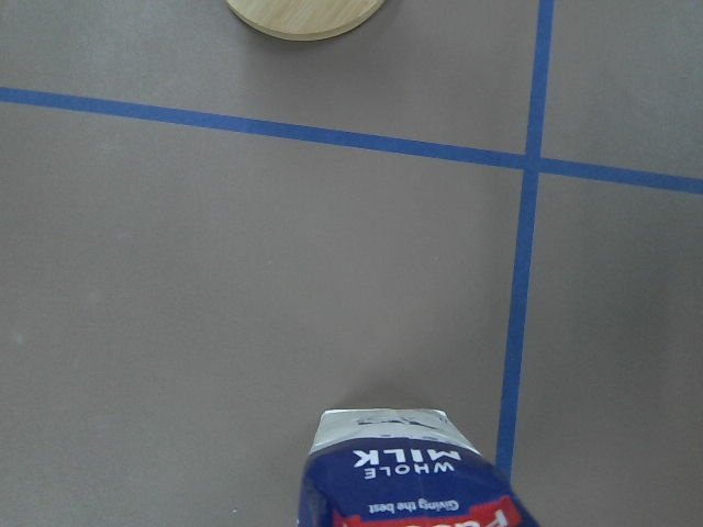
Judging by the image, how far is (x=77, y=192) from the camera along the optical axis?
33.1cm

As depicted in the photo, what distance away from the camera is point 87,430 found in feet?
1.014

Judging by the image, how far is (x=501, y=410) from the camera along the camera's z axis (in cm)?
30.9

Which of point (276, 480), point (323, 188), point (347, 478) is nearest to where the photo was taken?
point (347, 478)

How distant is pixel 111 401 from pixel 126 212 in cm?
11.8

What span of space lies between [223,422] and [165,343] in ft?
0.199

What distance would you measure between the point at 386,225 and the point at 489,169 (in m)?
0.077

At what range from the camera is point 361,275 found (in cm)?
32.2

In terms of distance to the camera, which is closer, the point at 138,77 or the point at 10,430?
the point at 10,430

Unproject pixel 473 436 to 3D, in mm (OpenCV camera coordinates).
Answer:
(73, 102, 307)

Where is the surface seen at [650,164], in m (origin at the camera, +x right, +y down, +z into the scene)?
(0.194, -0.067, 0.331)

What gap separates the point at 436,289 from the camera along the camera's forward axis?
32.0cm

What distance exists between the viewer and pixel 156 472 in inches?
12.03

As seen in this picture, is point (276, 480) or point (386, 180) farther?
point (386, 180)

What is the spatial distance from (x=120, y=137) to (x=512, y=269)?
0.268m

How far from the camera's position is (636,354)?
12.35 inches

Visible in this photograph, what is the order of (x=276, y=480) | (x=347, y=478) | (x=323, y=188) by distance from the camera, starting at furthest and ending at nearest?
(x=323, y=188) → (x=276, y=480) → (x=347, y=478)

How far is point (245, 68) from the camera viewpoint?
34.2 centimetres

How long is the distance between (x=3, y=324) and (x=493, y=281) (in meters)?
0.308

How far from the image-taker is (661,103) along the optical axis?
337 mm

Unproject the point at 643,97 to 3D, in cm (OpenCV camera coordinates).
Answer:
(19.3, -11.2, 33.7)

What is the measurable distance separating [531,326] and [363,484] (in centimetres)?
18.9

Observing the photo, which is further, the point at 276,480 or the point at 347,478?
the point at 276,480
